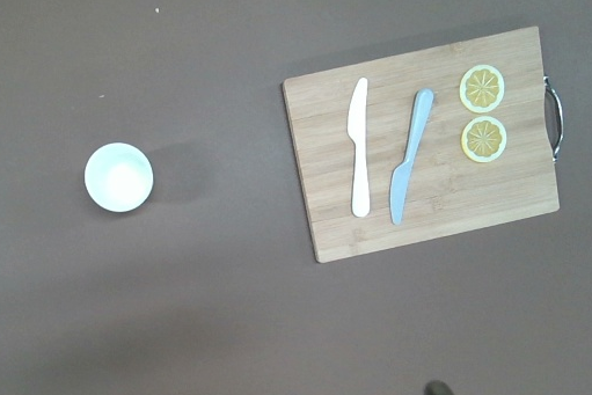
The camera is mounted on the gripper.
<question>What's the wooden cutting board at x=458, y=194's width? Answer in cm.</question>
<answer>32.7 centimeters</answer>
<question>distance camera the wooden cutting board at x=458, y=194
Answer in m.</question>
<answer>0.580 meters</answer>
